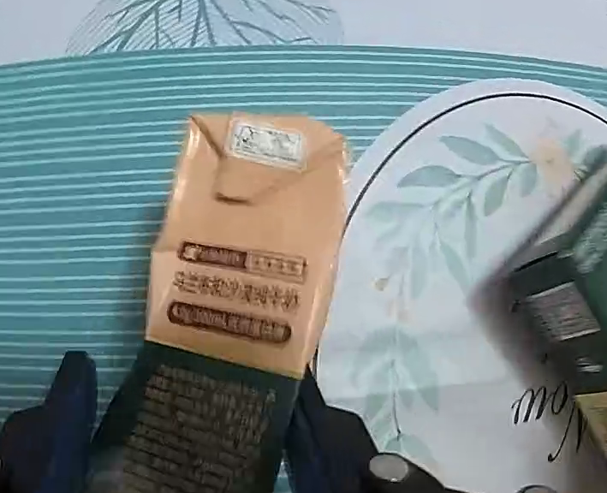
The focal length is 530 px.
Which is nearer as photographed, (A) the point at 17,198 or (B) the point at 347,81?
(A) the point at 17,198

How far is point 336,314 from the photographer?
0.522ft

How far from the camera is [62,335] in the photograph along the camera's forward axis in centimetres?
14.4

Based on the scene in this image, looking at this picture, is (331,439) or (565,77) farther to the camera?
(565,77)

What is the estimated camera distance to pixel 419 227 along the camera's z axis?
17.0 centimetres

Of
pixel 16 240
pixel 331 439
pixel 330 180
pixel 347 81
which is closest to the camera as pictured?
pixel 331 439

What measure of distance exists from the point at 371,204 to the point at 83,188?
0.303 feet

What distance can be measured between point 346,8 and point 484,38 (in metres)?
0.058

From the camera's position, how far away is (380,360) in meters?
0.158

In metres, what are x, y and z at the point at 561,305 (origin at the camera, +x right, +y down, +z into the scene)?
(0.078, 0.017, 0.144)

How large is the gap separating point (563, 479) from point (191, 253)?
0.507 ft

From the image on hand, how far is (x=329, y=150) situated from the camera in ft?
0.379

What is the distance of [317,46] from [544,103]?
0.094 metres

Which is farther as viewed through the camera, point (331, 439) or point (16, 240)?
point (16, 240)

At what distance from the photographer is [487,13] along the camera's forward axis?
19.8cm

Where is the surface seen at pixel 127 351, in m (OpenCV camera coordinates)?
(-0.051, 0.031, 0.147)

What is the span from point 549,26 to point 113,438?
8.98 inches

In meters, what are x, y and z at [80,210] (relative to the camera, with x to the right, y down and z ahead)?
(-0.069, -0.011, 0.153)

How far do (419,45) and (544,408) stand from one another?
137 millimetres

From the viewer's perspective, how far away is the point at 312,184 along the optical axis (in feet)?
0.372

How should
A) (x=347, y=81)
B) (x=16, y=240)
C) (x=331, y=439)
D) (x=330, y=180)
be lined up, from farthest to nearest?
1. (x=347, y=81)
2. (x=16, y=240)
3. (x=330, y=180)
4. (x=331, y=439)

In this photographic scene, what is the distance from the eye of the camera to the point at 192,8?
0.576 ft

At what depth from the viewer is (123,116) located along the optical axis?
0.532ft
